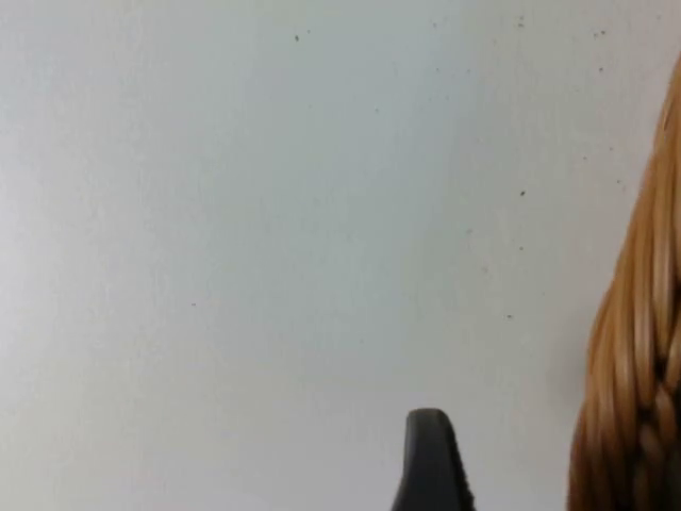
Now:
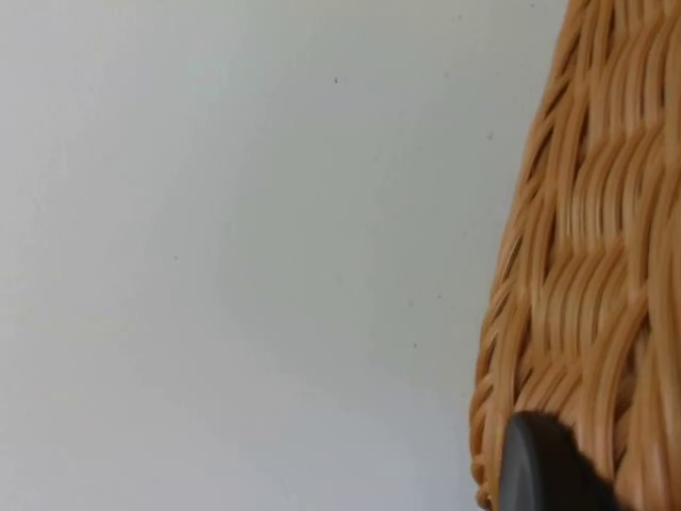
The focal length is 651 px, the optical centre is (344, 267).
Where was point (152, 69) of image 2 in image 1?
[82, 120]
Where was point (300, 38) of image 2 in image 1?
[226, 21]
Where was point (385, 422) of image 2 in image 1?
[472, 434]
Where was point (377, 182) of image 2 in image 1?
[371, 159]
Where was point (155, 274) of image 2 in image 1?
[161, 340]
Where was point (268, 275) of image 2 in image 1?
[281, 305]
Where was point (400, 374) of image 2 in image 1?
[472, 375]
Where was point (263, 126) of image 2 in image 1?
[219, 139]
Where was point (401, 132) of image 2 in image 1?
[382, 87]
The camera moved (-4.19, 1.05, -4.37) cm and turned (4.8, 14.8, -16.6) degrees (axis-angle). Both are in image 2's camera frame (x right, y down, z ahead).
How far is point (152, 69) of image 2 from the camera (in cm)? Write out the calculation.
In image 1: (82, 120)
Lens distortion: small
With the camera's turn undone = (82, 120) rotated by (-4.8, -14.8, 16.6) degrees = (-75, 57)
Shift in x = -75 − 152 = -227 px
Pixels from centre = -75 − 344 = -419 px
Depth = (focal length × move right − pixels from centre × move ahead) / shift = (651 × (-4.19) − (-419) × (-4.37)) / (-227) = (-2727.69 − 1831.03) / (-227) = -4558.72 / (-227) = 20.1 cm
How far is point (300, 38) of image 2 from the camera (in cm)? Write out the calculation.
In image 1: (226, 21)
Lens distortion: small
With the camera's turn undone = (226, 21) rotated by (-4.8, -14.8, 16.6) degrees = (122, 18)
Shift in x = 122 − 300 = -178 px
Pixels from centre = 122 − 344 = -222 px
Depth = (focal length × move right − pixels from centre × move ahead) / shift = (651 × (-4.19) − (-222) × (-4.37)) / (-178) = (-2727.69 − 970.14) / (-178) = -3697.83 / (-178) = 20.8 cm
